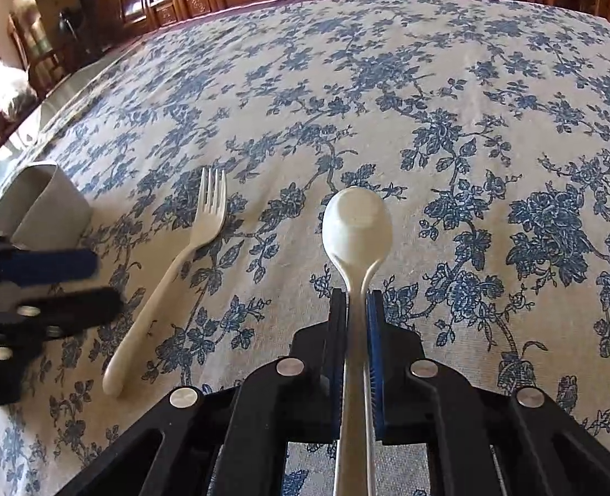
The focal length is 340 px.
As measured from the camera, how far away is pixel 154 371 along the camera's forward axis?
0.532ft

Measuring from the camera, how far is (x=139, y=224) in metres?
0.23

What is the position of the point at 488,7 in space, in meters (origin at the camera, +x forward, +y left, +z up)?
(0.341, -0.247, 0.337)

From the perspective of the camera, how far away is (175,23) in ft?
4.21

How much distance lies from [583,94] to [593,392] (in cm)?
24.7

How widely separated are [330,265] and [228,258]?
6.0 centimetres

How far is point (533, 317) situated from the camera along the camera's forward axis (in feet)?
0.41

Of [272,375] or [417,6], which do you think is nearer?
[272,375]

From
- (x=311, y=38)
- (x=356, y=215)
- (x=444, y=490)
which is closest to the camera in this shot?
(x=444, y=490)

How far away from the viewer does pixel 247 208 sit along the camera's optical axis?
0.21 metres

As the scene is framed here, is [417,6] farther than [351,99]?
Yes

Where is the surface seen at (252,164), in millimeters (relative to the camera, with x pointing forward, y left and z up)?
(237, 38, 59)

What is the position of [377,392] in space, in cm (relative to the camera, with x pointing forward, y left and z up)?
(7.7, -1.7, -3.6)

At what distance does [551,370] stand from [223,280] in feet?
0.55

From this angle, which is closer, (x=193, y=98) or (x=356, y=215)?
(x=356, y=215)

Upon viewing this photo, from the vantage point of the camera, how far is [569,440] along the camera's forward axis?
0.05 metres

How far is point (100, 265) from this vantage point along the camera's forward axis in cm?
22.1

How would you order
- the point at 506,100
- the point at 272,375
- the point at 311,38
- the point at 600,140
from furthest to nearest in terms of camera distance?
the point at 311,38, the point at 506,100, the point at 600,140, the point at 272,375

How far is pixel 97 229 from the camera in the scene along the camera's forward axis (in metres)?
0.25

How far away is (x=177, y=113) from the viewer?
1.049ft

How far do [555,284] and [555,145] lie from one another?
10.9 cm

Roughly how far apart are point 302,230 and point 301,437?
0.427ft

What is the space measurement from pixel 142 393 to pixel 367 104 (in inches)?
9.80
